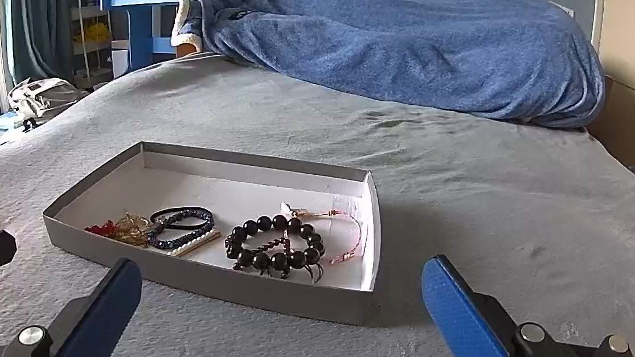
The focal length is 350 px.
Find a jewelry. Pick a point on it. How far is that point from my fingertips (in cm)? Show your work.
Where the fingertips would meet: pixel (281, 262), depth ≈ 12.9 cm
Jewelry: pixel (287, 260), depth ≈ 27.7 cm
Forward = object depth - fingertip depth = 27.7 - 12.9 = 14.8 cm
Right of the fingertips ≈ 0.6 cm
Down from the fingertips ≈ 4.0 cm
Total distance = √(forward² + right² + down²) = √(14.8² + 0.6² + 4.0²) = 15.3 cm
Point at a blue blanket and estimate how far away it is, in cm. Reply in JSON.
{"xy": [505, 57], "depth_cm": 79.7}
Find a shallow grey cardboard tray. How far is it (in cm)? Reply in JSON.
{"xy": [287, 296], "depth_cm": 23.3}
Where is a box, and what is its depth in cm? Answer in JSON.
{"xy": [147, 178], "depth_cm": 41.5}
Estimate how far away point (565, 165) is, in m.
0.538
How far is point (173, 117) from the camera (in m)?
0.639
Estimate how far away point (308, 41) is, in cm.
102.8
